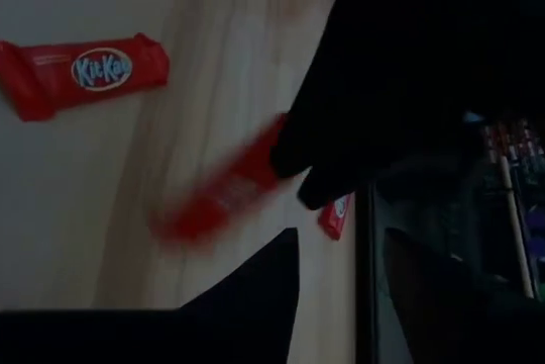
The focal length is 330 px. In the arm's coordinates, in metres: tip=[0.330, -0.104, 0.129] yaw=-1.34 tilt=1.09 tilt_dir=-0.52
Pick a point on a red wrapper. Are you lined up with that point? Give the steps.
Red wrapper: at (55, 77)
Spot straight below the gripper: (138, 266)
Offset right in the picture ≈ -0.065 m
Offset up in the picture ≈ 0.088 m
Picture right, in the arm's axes = (cos(yaw), sin(yaw)) = (cos(-1.34), sin(-1.34)) = (0.229, -0.973)
Picture up, in the arm's axes = (-sin(yaw), cos(yaw)) = (0.973, 0.229)
Move = offset right × picture right + offset up × picture up = -0.065 × (0.229, -0.973) + 0.088 × (0.973, 0.229) = (0.071, 0.083) m
Goal = tip + move = (0.330, -0.104) + (0.071, 0.083) = (0.401, -0.021) m
Distance to move = √(0.071² + 0.083²) = 0.109 m
Lined up (within 0.02 m)? 0.109 ≥ 0.02, so no
